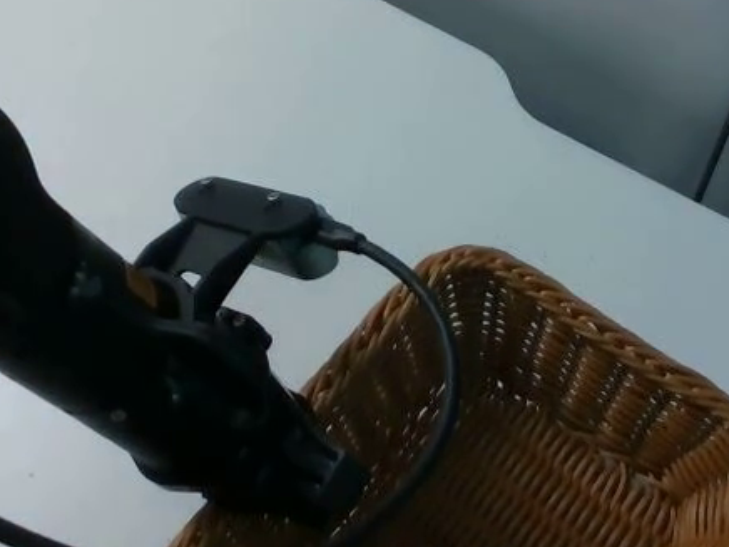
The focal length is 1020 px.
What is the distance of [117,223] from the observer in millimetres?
575

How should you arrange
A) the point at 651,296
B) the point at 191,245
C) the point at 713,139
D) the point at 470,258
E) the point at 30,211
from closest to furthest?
the point at 30,211 < the point at 191,245 < the point at 470,258 < the point at 651,296 < the point at 713,139

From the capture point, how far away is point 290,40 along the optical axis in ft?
2.14

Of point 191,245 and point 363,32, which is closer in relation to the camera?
point 191,245

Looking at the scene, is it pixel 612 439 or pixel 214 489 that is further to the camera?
pixel 612 439

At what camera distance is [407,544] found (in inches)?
18.16

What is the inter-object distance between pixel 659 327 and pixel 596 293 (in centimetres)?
3.7

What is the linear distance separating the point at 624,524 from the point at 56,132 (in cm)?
38.9

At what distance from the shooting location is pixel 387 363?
465 millimetres

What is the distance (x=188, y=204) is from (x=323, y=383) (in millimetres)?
104

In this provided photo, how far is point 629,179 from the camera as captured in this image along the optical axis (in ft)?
1.93

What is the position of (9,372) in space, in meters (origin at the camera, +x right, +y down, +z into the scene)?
(-0.106, 0.030, 0.308)

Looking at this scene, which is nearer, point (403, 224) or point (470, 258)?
point (470, 258)

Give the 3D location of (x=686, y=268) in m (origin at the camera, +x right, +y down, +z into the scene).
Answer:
(0.175, -0.003, 0.554)

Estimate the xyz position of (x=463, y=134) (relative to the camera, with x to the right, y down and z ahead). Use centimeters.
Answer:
(5.9, -8.2, 60.9)

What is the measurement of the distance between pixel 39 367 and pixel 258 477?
104 mm

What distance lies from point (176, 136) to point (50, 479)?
220mm

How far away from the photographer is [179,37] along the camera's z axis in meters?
0.65

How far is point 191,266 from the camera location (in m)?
0.37

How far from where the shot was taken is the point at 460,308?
484 millimetres

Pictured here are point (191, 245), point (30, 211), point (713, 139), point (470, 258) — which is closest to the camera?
point (30, 211)

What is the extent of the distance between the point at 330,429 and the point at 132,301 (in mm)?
158

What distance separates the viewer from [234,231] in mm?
380
